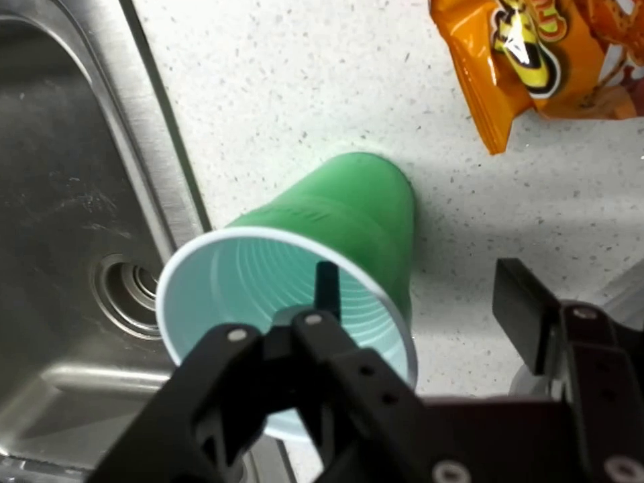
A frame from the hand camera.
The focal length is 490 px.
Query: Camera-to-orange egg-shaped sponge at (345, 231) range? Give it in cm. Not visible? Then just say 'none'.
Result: none
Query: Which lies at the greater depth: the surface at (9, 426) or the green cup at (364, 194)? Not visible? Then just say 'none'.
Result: The surface at (9, 426) is further away.
